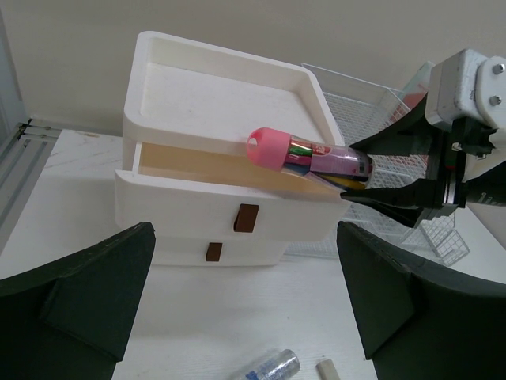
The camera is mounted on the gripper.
gripper left or right of the smooth white drawer box near (213, 95)?
=> Right
Which lateral side of the open top drawer near (197, 162), as seen in the photo, are the fingertips on?
=> Right
To get to the open top drawer near (197, 162), does the smooth white drawer box near (213, 95) need to travel up or down in the frame?
=> Down
